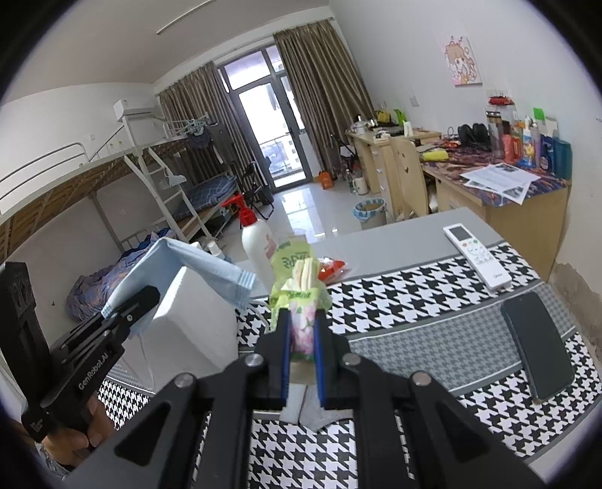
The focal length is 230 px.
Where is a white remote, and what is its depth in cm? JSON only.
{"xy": [479, 257], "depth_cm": 30.0}
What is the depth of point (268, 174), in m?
3.805
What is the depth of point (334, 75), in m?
2.716
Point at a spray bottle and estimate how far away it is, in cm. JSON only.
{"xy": [260, 246], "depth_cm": 37.4}
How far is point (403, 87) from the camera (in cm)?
161.8
